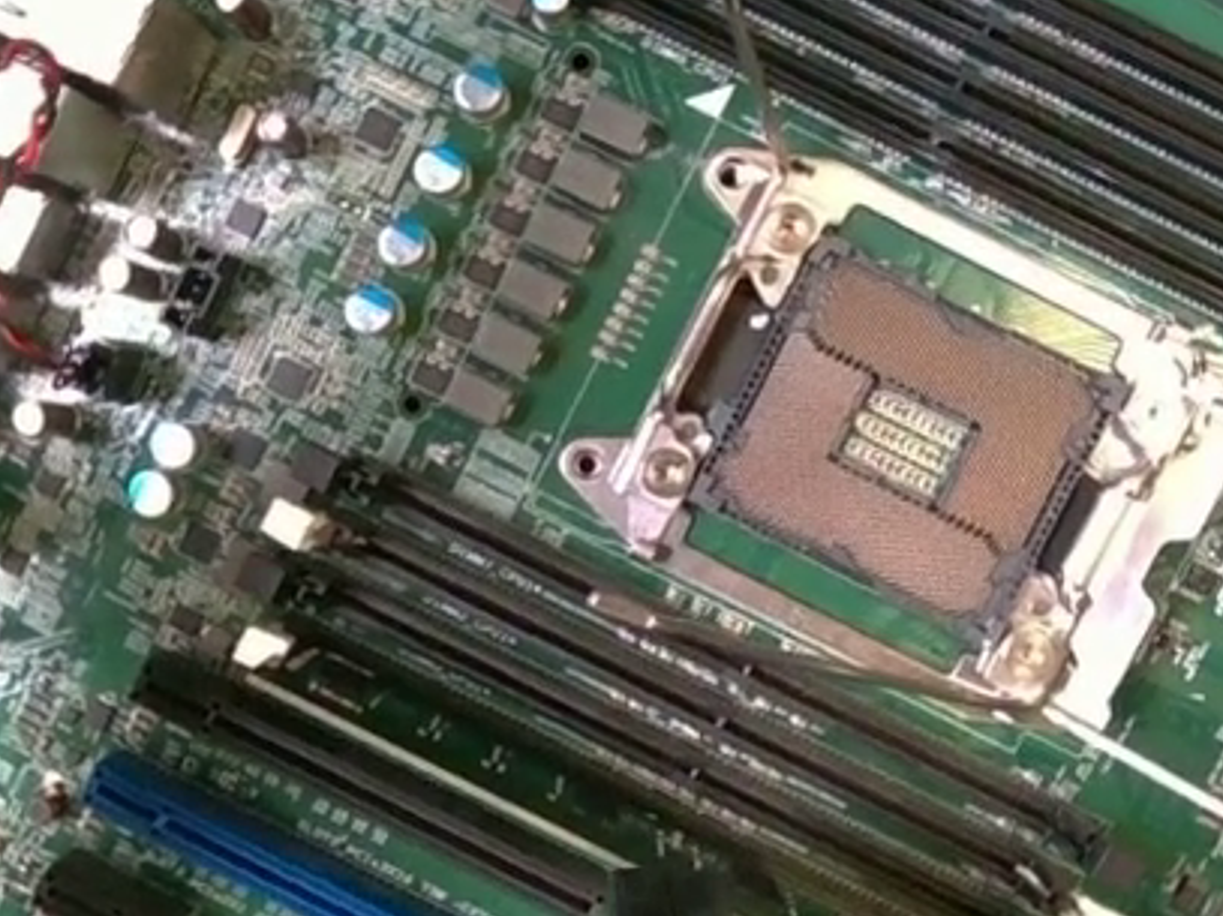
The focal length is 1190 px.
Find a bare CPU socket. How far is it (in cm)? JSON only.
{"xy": [914, 439], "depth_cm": 20.6}
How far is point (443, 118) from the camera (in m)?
0.206
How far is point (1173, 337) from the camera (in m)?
0.200
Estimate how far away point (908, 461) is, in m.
0.207
